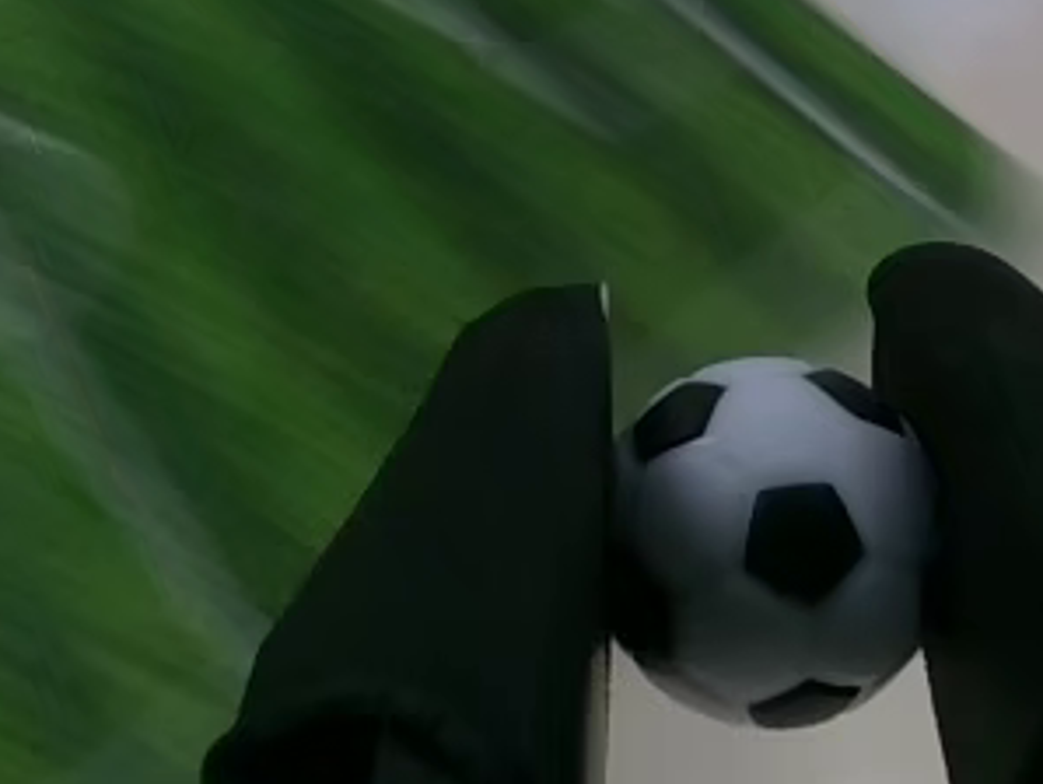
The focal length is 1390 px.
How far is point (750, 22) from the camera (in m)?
0.22
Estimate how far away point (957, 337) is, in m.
0.08
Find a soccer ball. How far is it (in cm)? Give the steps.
Position in the image: (768, 540)
Edges: (773, 358), (773, 726)
Apparent size = 726 - 358 = 368 px
True size ≈ 2.1 cm
Depth = focal length · true size / apparent size = 1390 · 2.1 / 368 = 7.9 cm
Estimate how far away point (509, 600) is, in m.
0.06
